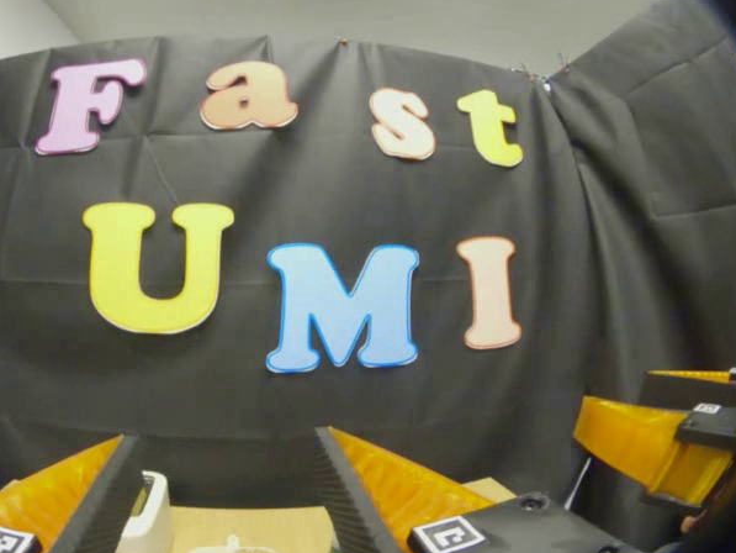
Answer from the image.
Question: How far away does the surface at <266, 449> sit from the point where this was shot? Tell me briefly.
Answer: Approximately 32.4 in.

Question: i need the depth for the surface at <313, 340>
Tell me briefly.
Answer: 34.8 in or so.

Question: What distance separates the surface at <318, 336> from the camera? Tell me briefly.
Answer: Depth: 35.0 in.

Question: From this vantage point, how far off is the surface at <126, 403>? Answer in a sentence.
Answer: The depth is 28.4 in.

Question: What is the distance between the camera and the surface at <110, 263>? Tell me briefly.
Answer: About 29.0 in.

